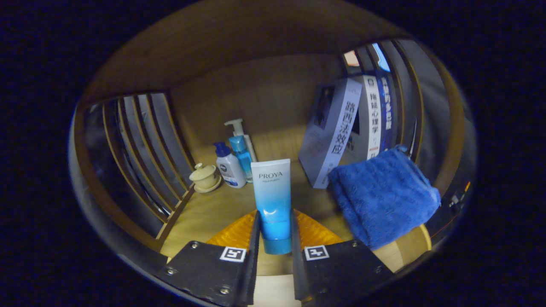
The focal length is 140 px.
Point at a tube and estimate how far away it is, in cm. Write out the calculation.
Location: (273, 200)
Opposite edges: (257, 209), (291, 206)
Size in pixels = sqrt((291 - 257)^2 + (209 - 206)^2) = 34 px
True size ≈ 3.5 cm
Depth = focal length * true size / size in pixels = 140 * 3.5 / 34 = 14.4 cm
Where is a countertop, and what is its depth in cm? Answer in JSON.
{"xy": [213, 212], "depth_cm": 26.7}
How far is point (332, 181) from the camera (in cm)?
24.4
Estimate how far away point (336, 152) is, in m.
0.243
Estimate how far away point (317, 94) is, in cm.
32.0
